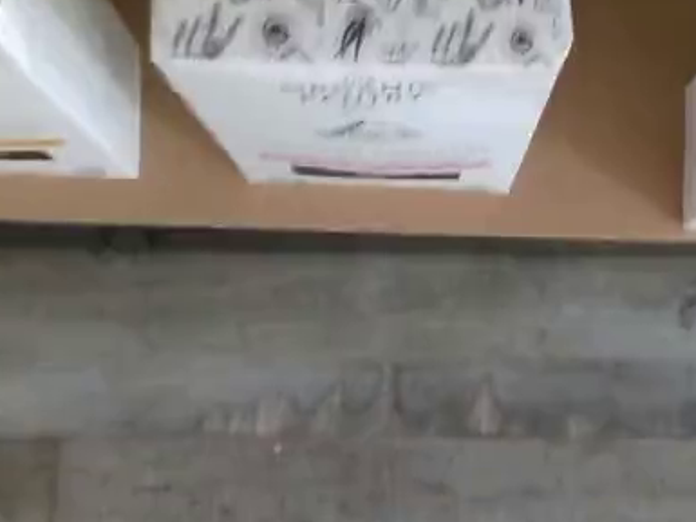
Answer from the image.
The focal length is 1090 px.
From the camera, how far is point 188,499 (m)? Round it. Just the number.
0.55
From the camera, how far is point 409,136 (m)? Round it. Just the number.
0.39
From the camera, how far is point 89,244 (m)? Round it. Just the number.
0.57
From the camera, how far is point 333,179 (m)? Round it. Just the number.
0.47
